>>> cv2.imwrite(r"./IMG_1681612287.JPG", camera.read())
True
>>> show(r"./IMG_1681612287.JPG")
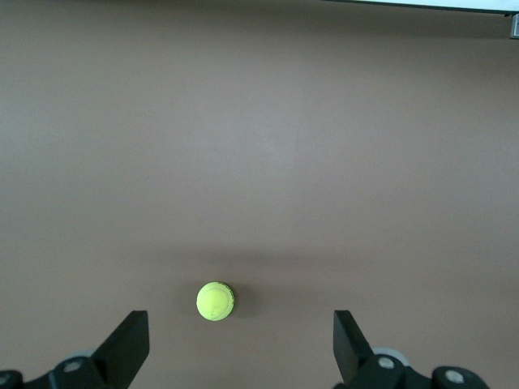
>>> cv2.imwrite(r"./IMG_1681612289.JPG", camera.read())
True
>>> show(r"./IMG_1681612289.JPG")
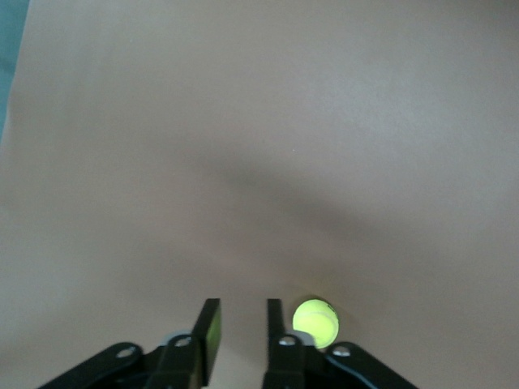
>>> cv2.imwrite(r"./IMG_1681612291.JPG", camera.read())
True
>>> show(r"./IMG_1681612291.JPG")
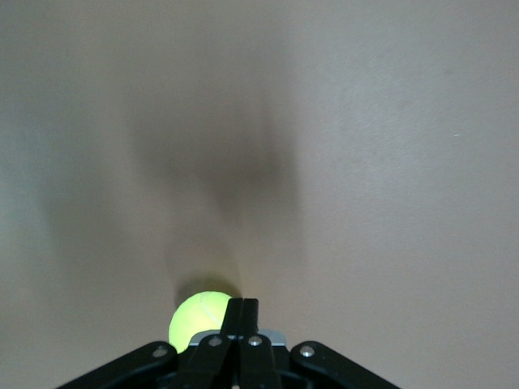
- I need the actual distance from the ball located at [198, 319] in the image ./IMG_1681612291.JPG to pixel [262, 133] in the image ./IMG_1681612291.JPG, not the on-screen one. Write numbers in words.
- Six inches.
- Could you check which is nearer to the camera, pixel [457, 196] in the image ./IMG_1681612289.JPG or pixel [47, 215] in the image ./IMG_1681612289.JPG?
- Pixel [457, 196] in the image ./IMG_1681612289.JPG.
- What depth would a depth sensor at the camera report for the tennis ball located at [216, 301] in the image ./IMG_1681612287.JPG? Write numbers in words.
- Twenty-two inches.
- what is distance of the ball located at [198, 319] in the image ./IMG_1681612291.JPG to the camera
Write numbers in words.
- Ten inches.
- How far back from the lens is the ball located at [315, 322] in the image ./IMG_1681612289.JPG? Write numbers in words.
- Seventeen inches.
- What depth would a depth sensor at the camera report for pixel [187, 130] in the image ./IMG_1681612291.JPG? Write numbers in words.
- Ten inches.
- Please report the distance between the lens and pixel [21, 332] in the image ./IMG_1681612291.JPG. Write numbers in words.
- Thirteen inches.
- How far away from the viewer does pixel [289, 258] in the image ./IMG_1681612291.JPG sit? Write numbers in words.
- Eleven inches.
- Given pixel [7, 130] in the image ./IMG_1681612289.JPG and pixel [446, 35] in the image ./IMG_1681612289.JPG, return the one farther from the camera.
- Pixel [7, 130] in the image ./IMG_1681612289.JPG.
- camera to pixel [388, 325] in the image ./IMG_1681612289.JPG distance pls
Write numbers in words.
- Eighteen inches.
